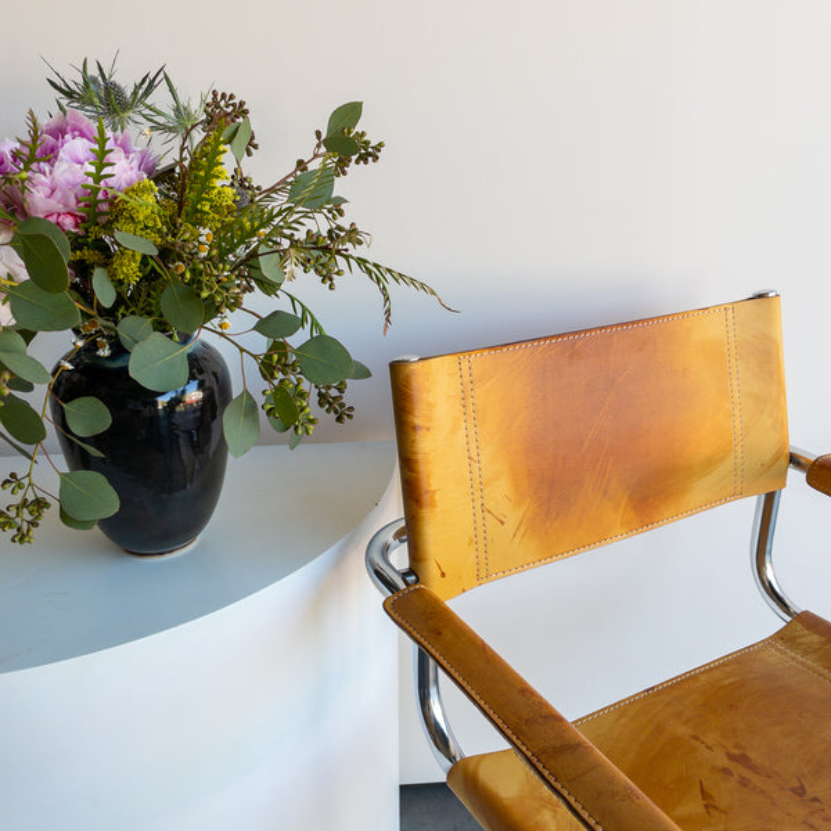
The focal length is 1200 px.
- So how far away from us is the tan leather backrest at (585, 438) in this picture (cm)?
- 149.0 cm
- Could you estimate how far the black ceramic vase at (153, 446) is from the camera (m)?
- 1.341 m
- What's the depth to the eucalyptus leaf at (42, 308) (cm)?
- 119.4 cm
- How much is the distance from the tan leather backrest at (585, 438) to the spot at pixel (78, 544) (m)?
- 0.636 m
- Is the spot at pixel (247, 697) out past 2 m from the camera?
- No
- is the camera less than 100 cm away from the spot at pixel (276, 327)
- No
